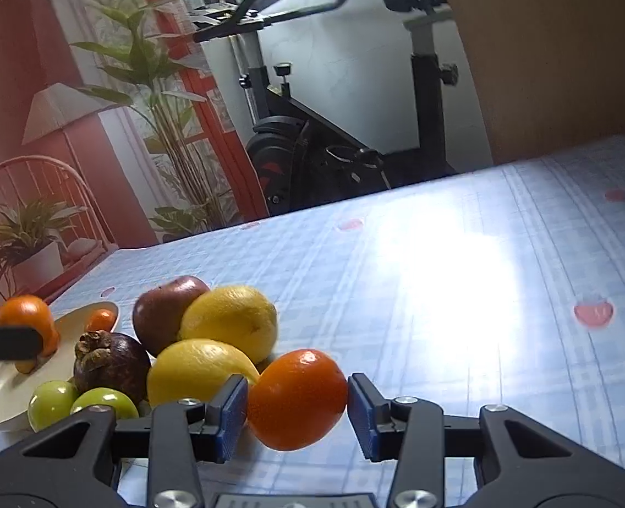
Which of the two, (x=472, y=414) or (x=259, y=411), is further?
(x=472, y=414)

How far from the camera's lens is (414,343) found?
22.8cm

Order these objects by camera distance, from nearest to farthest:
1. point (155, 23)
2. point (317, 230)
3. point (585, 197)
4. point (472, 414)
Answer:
point (472, 414), point (585, 197), point (317, 230), point (155, 23)

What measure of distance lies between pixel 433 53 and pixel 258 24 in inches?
21.36

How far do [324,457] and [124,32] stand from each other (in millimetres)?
1179

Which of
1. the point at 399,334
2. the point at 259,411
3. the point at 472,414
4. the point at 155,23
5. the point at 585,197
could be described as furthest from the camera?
the point at 155,23

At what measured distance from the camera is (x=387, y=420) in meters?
0.093

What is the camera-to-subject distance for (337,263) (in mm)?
357

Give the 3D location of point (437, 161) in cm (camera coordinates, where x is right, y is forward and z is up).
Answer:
(29.6, 93.6, 22.1)

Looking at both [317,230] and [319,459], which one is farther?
[317,230]

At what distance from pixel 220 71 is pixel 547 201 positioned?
134.6 cm

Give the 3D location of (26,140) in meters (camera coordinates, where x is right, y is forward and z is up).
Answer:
(-0.691, 0.810, 0.294)

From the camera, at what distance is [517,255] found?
26.7cm

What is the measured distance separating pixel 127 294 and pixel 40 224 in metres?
0.579

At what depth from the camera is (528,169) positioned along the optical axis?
1.313 feet

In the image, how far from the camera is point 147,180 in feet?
3.451

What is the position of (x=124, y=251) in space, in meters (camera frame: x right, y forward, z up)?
(-0.348, 0.713, 0.010)

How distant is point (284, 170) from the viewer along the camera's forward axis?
4.268 ft

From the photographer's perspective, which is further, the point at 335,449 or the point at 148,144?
the point at 148,144

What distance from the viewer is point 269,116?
1.247 metres

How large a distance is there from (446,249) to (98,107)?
38.81 inches

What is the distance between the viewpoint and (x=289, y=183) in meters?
1.321

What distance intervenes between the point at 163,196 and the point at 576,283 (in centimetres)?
105.6
